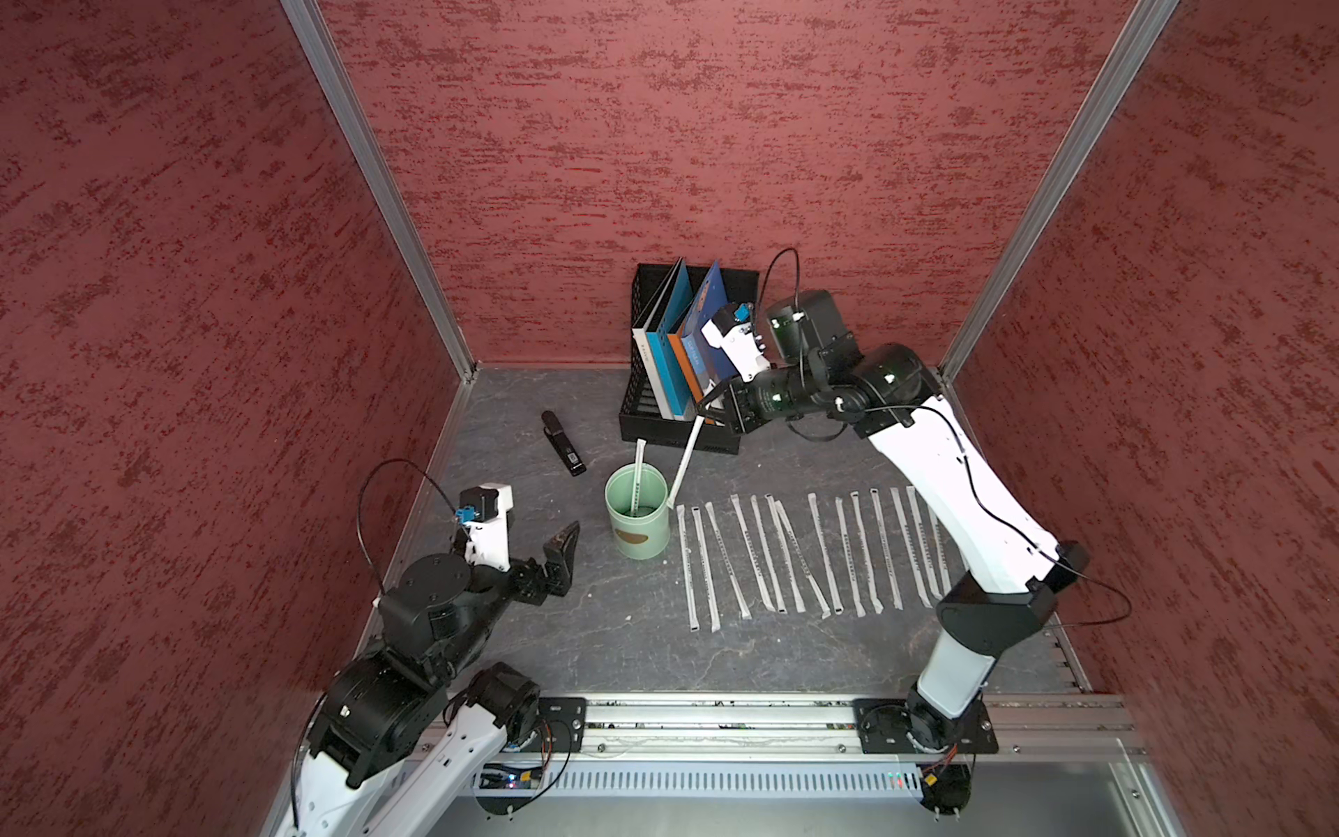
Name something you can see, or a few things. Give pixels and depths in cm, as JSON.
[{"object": "fourteenth wrapped straw", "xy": [711, 612], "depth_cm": 86.1}, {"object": "green cup", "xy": [642, 536], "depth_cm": 85.9}, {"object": "seventeenth wrapped straw", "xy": [641, 444], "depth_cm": 85.4}, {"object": "fifteenth wrapped straw", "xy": [691, 599], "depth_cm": 87.8}, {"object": "thirteenth wrapped straw", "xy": [741, 601], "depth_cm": 87.3}, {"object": "black stapler", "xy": [554, 430], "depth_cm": 106.9}]
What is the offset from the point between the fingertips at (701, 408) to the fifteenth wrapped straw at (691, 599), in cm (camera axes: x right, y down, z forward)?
-1.1, 33.0, 20.8
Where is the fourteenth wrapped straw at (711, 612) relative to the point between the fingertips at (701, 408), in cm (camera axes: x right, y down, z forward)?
2.4, 34.5, 19.1
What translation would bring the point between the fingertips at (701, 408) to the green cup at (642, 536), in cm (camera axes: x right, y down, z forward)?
-9.4, 21.6, 18.9
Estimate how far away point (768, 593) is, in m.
0.884
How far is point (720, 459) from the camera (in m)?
1.063
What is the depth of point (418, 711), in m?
0.433
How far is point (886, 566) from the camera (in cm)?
91.8
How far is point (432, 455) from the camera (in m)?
1.126
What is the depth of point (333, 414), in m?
0.800
